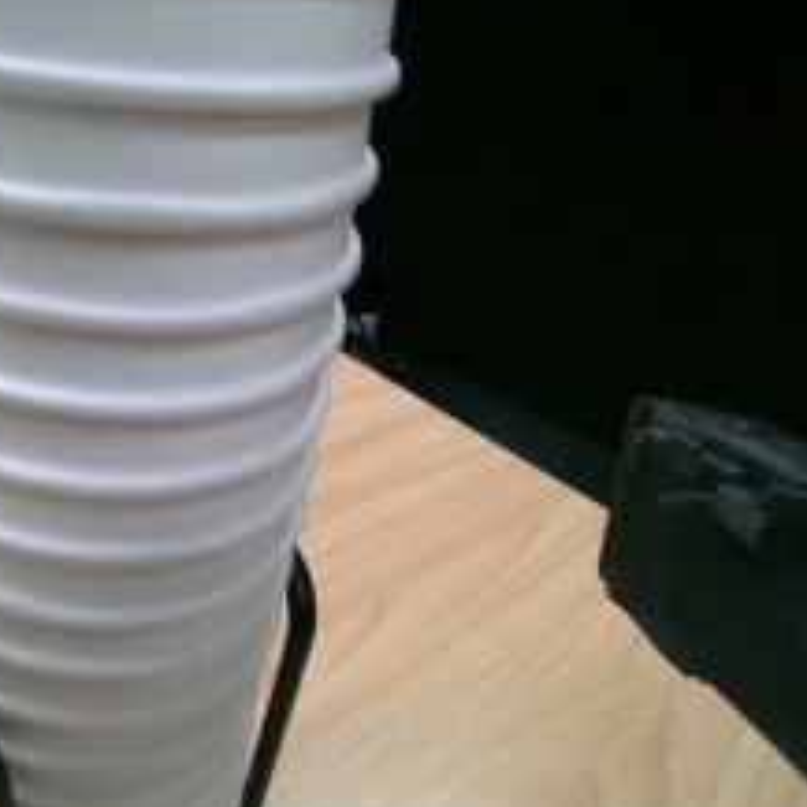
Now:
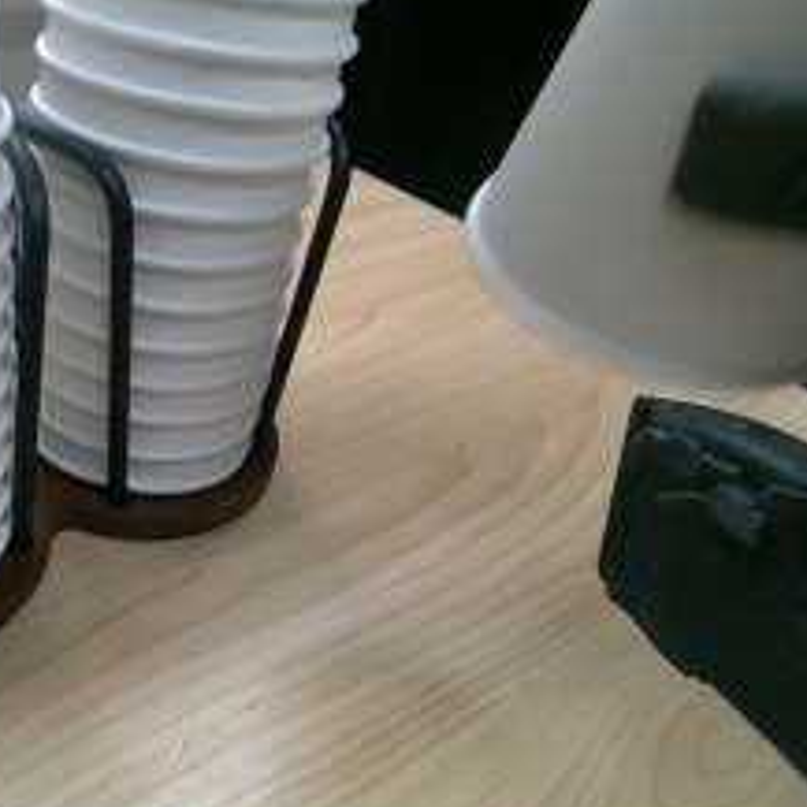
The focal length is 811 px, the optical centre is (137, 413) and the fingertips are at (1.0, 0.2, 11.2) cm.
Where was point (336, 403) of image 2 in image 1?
[337, 768]
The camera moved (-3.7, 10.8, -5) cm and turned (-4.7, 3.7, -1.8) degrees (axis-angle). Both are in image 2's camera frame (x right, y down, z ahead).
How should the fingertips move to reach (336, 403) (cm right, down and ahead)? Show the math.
Same point in image 1: (337, 768)
Lens distortion: small
Without the rotation = (337, 768) rotated by (4.7, -3.7, 1.8) degrees = (267, 692)
Disparity in y = 692 - 403 = 289 px
Pixels from centre = 692 - 413 = 279 px
Depth = (focal length * move down - pixels from centre * move ahead) / disparity = (811 * 10.8 - 279 * (-5)) / 289 = (8758.8 - (-1395)) / 289 = 10153.8 / 289 = 35.1 cm
Right of the camera = (x - centre x) * depth / focal length = (336 - 137) * 35.1 / 811 = 8.6 cm
Down from the camera = (y - centre y) * depth / focal length = (403 - 413) * 35.1 / 811 = -0.4 cm
Offset = (right, down, depth) - fingertips = (8.6, -0.4, 35.1) - (1.0, 0.2, 11.2) = (7.6, -0.6, 23.9) cm
Would closing now pinch that exact spot? no
